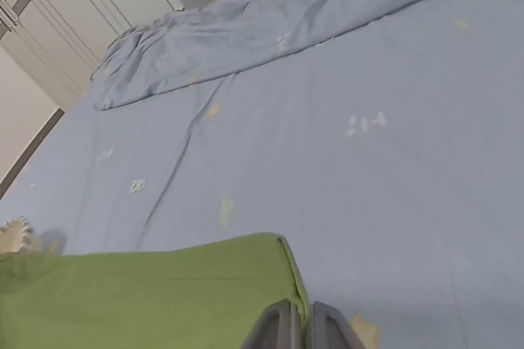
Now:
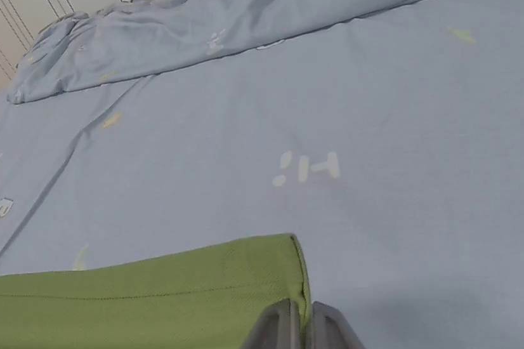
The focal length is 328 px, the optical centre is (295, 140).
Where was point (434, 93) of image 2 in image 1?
[442, 68]
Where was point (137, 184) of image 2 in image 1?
[254, 148]
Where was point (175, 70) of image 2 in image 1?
[252, 68]
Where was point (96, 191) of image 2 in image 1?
[222, 157]
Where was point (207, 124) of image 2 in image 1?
[294, 104]
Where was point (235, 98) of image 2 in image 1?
[309, 85]
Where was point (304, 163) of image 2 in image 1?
[364, 120]
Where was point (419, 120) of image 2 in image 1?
[432, 87]
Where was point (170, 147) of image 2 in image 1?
[271, 122]
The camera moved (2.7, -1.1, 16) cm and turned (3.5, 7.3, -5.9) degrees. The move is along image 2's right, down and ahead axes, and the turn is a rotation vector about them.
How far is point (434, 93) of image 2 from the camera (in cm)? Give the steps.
Same point in image 1: (442, 68)
Lens distortion: too large to triangulate
Depth ≈ 25.8 cm
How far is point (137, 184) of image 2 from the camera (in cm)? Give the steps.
Same point in image 1: (254, 148)
Lens distortion: too large to triangulate
Depth ≈ 27.9 cm
